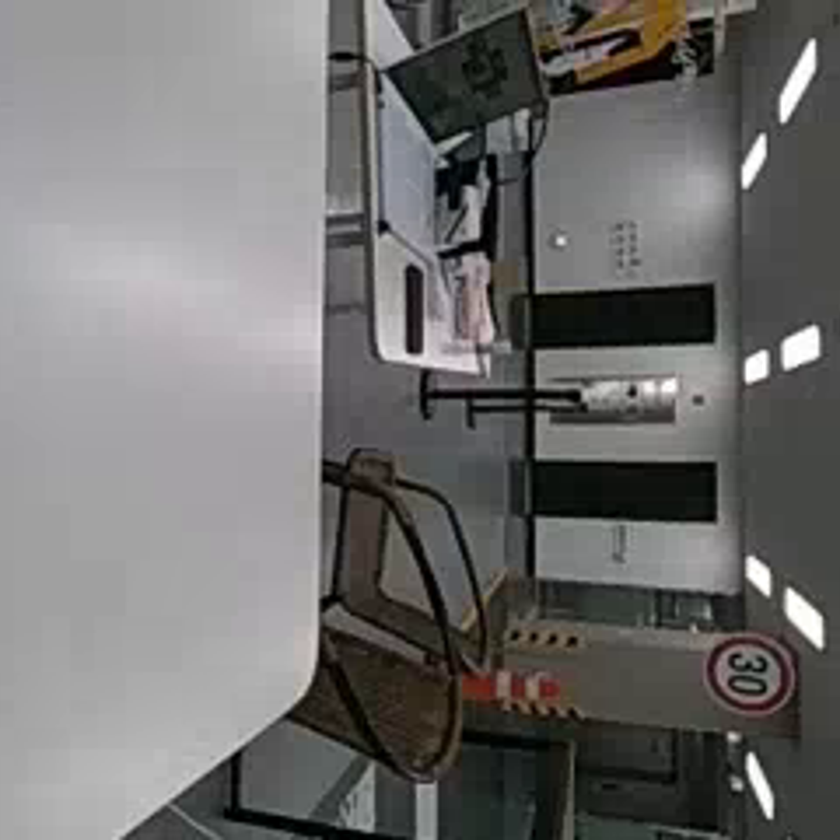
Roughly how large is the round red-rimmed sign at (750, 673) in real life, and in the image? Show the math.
True size ≈ 44.8 cm
Endpoints: (750, 635), (750, 715)
Size in pixels = 715 − 635 = 80 px
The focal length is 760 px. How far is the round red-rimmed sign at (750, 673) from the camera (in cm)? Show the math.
Distance from the camera = focal length × true size ÷ size in pixels = 760 × 44.8 ÷ 80 = 425.6 cm
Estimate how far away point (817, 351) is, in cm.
604.1
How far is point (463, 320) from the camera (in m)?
1.77
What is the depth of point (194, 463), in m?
0.44
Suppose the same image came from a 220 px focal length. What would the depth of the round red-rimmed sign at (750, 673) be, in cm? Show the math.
Distance from the camera = focal length × true size ÷ size in pixels = 220 × 44.8 ÷ 80 = 123.2 cm
